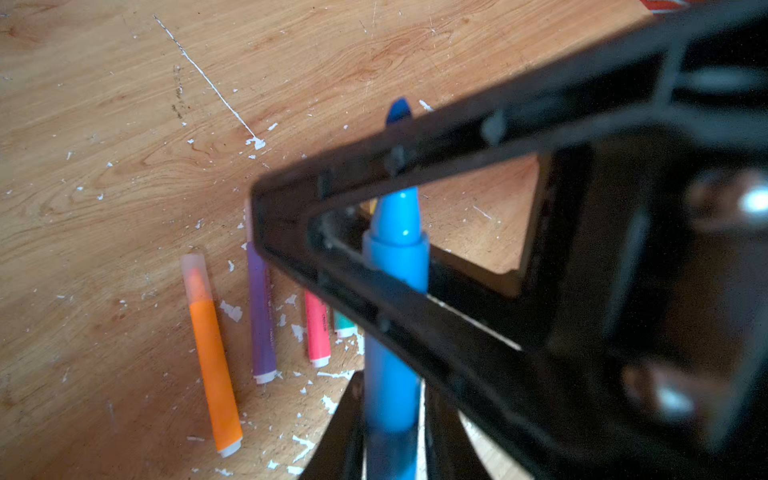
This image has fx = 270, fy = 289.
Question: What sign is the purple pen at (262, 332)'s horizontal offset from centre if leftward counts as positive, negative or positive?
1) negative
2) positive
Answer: 2

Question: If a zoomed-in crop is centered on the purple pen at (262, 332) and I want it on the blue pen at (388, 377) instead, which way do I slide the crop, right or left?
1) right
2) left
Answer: 1

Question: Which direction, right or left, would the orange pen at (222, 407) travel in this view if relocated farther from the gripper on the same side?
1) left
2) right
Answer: 1

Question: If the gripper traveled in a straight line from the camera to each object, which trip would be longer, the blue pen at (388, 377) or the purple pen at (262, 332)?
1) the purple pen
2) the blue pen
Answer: 1

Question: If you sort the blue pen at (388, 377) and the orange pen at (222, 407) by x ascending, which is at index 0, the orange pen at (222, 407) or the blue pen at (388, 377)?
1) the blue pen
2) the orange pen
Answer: 2

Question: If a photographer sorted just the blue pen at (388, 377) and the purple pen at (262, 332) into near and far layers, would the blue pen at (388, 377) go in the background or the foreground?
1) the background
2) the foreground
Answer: 2

